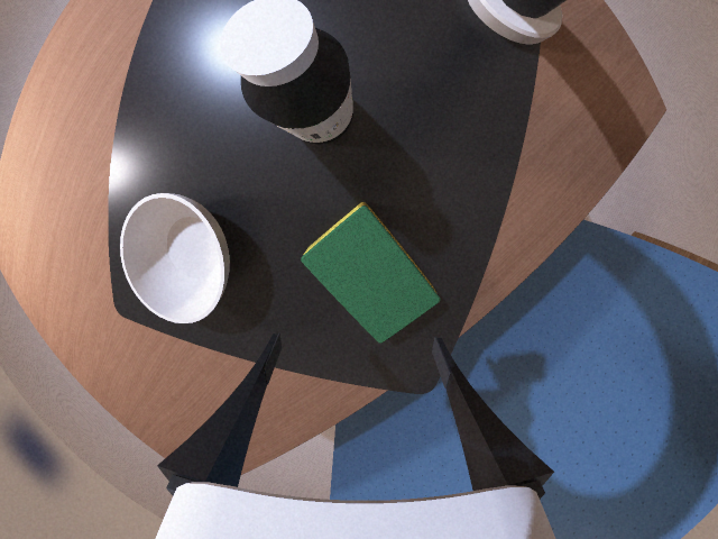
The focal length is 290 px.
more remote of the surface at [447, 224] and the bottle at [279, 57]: the surface at [447, 224]
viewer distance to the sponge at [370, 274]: 20.4 centimetres
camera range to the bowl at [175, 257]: 22.5 centimetres
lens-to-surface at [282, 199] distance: 21.5 centimetres
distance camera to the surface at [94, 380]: 29.3 centimetres
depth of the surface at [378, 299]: 21.0 centimetres
